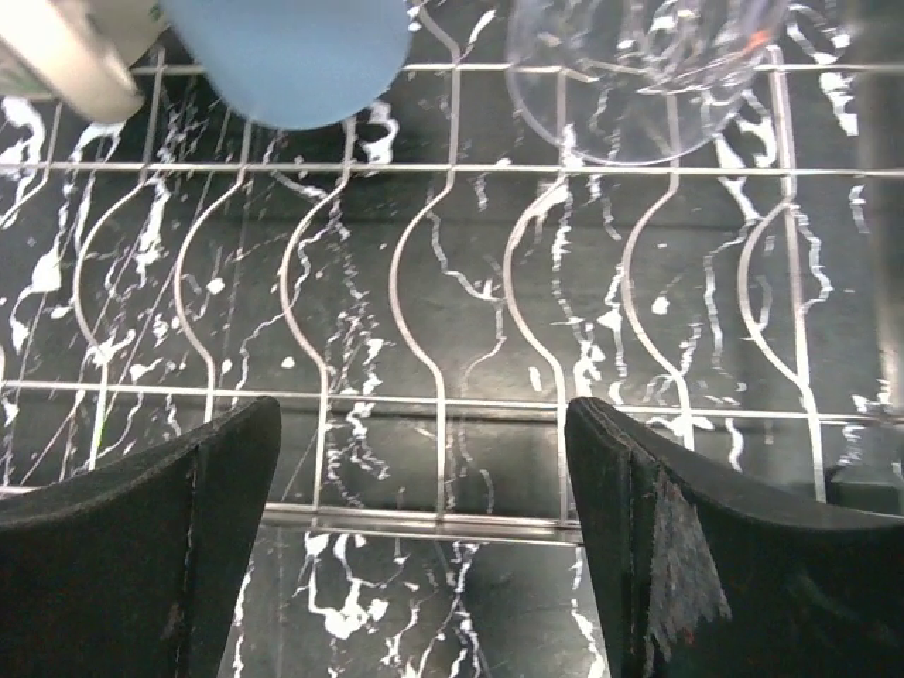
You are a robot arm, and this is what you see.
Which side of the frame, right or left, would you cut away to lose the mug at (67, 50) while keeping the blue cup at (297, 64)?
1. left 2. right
1. left
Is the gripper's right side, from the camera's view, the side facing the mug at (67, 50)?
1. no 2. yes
1. no
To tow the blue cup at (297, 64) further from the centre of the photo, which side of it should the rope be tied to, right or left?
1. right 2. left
2. left
